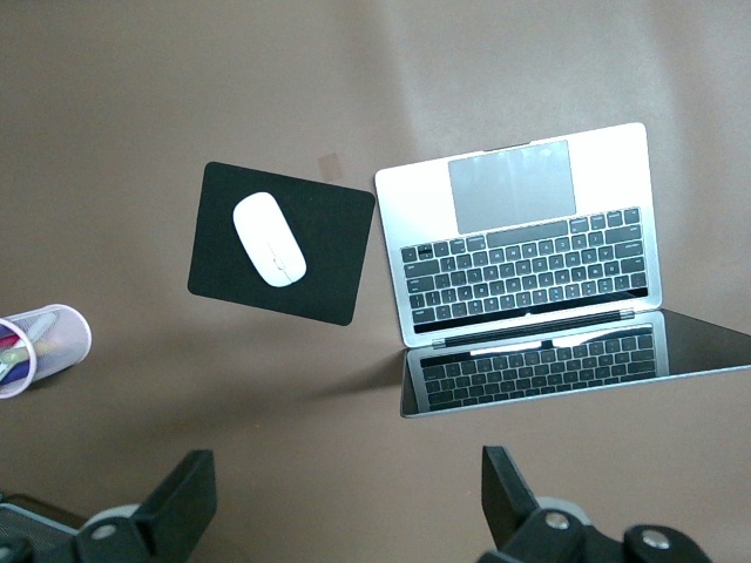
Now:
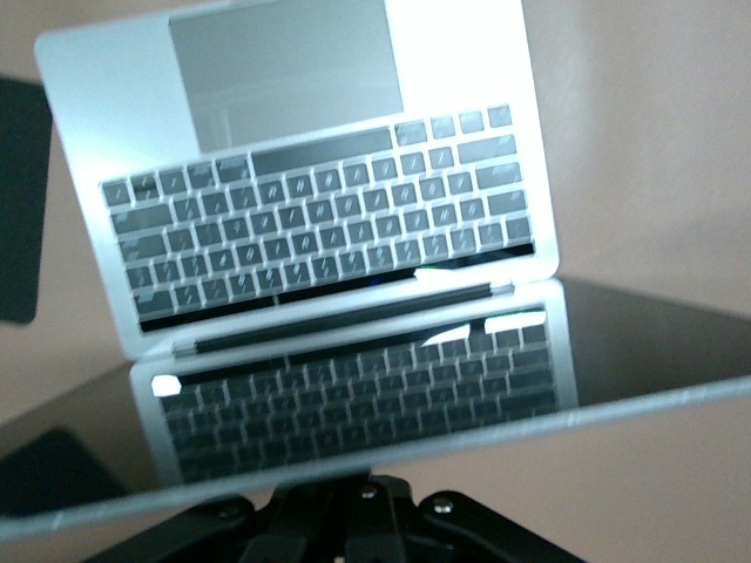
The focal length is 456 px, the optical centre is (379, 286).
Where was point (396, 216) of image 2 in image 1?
[566, 270]
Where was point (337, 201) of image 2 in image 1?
[533, 261]
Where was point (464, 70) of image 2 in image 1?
[612, 190]
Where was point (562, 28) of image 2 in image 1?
[671, 166]
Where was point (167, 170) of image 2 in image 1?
[438, 243]
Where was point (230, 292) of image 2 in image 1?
[468, 311]
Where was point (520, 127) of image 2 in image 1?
[643, 222]
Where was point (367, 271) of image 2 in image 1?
[548, 302]
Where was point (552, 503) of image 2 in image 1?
[650, 445]
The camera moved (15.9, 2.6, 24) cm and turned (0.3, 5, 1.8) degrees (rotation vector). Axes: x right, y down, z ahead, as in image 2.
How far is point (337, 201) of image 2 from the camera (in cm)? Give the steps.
Match in image 1: (533, 261)
Lens distortion: small
Without the rotation = (533, 261) rotated by (-0.3, -5, -1.8) degrees = (489, 260)
Disparity in x = 489 - 337 = 152 px
Pixels from centre = 489 - 379 = 110 px
Depth = (focal length * move right - pixels from centre * move ahead) / disparity = (456 * 15.9 - 110 * 24) / 152 = (7250.4 - 2640) / 152 = 4610.4 / 152 = 30.3 cm
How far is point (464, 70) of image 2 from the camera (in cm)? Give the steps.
Match in image 1: (612, 190)
Lens distortion: small
Without the rotation = (612, 190) rotated by (-0.3, -5, -1.8) degrees = (561, 190)
Disparity in y = 190 - 70 = 120 px
Pixels from centre = 190 - 286 = -96 px
Depth = (focal length * move down - pixels from centre * move ahead) / disparity = (456 * 2.6 - (-96) * 24) / 120 = (1185.6 - (-2304)) / 120 = 3489.6 / 120 = 29.1 cm
